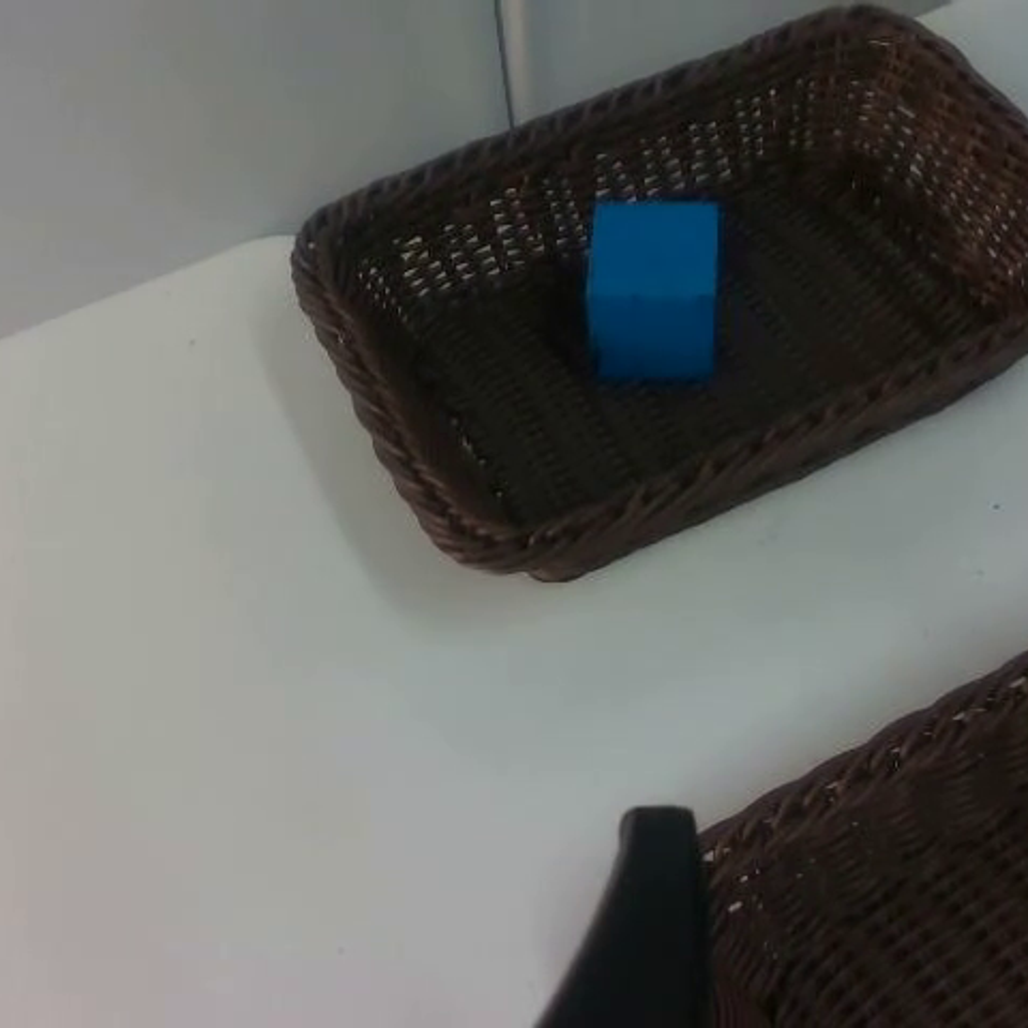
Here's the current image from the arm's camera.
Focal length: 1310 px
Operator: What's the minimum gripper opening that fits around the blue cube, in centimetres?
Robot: Roughly 4.8 cm.
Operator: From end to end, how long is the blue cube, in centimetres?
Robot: Roughly 6.9 cm.
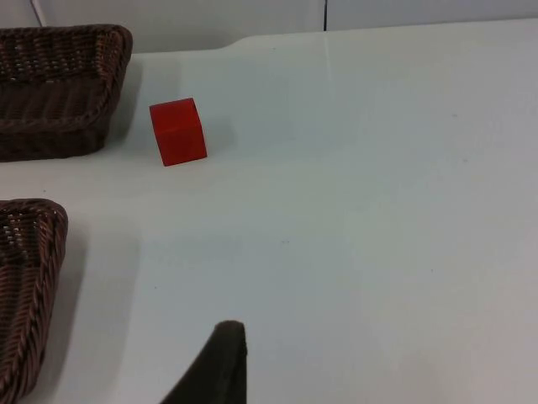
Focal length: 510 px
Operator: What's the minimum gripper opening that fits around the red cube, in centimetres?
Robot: Roughly 4.9 cm.
